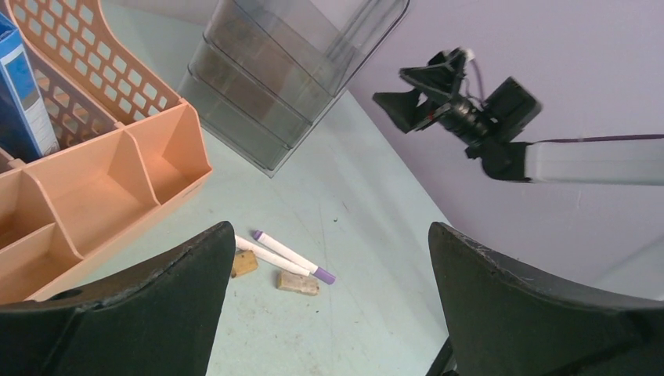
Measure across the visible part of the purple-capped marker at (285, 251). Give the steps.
True size: about 12.4 cm
Endpoints: (253, 232), (334, 281)
Size in pixels = sqrt((334 - 253)^2 + (281 - 232)^2) = 95 px
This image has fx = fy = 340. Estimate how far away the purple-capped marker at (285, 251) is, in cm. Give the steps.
Distance = focal length * true size / size in pixels = 340 * 12.4 / 95 = 44.4 cm
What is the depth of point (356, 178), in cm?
65.3
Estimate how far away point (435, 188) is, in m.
0.847
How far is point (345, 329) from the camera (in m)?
0.418
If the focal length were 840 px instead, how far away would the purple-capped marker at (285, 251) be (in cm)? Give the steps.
Distance = focal length * true size / size in pixels = 840 * 12.4 / 95 = 109.6 cm
